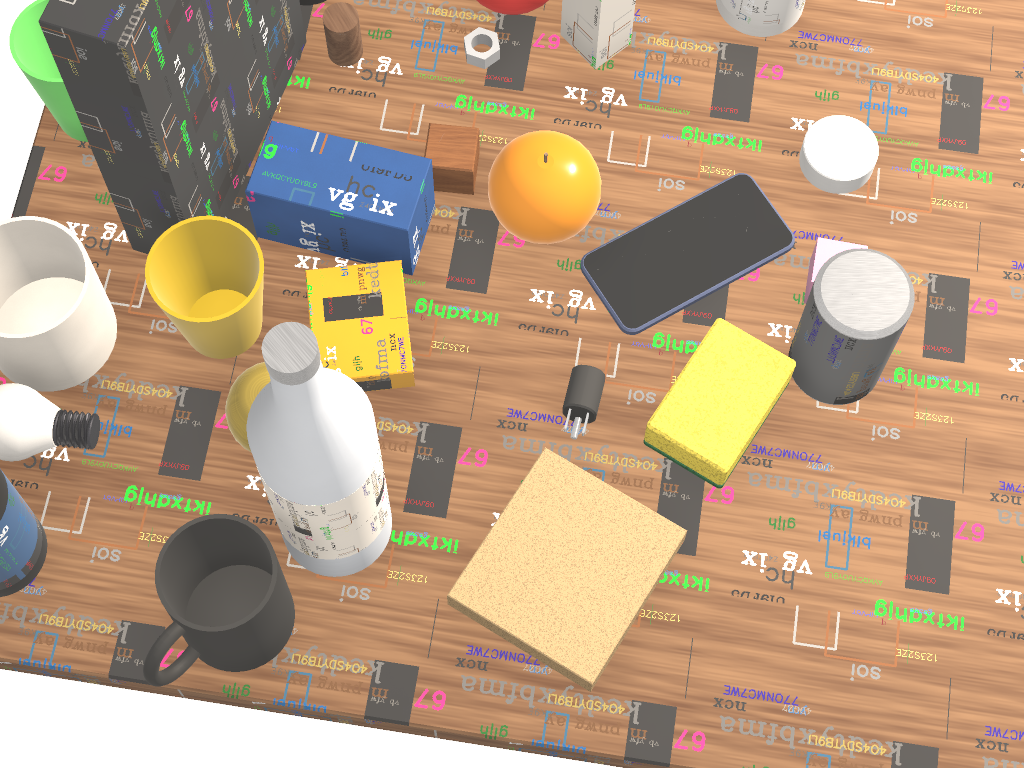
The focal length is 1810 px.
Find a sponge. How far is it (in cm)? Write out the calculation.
Location: (719, 402)
Opposite edges: (679, 464), (758, 340)
Span in pixels = sqrt((758 - 679)**2 + (464 - 340)**2) = 147 px
True span ~ 10.3 cm
Distance from the camera = focal length * true span / span in pixels = 1810 * 10.3 / 147 = 126.8 cm
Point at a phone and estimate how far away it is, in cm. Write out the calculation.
Location: (686, 253)
Opposite edges: (600, 299), (772, 206)
Span in pixels = sqrt((772 - 600)**2 + (299 - 206)**2) = 196 px
True span ~ 14.9 cm
Distance from the camera = focal length * true span / span in pixels = 1810 * 14.9 / 196 = 137.6 cm
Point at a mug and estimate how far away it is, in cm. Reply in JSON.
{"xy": [220, 591], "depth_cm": 122.3}
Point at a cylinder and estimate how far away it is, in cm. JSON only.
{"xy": [343, 34], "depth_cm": 134.7}
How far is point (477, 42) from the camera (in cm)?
139.2
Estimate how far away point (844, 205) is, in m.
1.343
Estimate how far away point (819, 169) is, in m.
1.330
